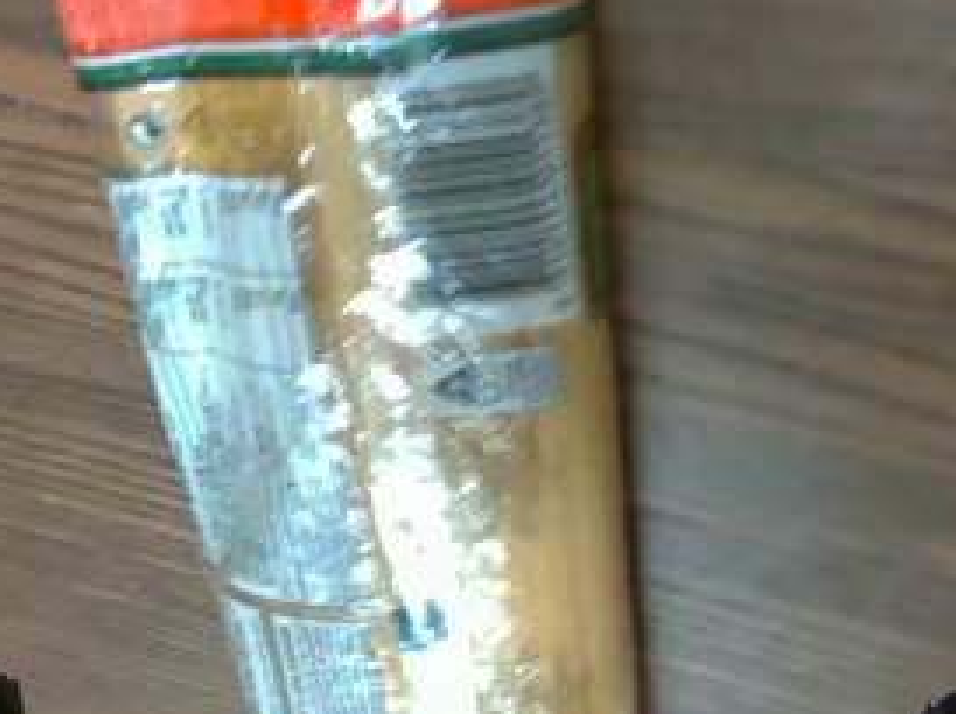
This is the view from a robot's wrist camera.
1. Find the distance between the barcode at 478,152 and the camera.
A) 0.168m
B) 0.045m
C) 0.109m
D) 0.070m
A)
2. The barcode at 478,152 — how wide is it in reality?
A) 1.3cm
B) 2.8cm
B)
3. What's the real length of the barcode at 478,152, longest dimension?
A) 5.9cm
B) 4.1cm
B)
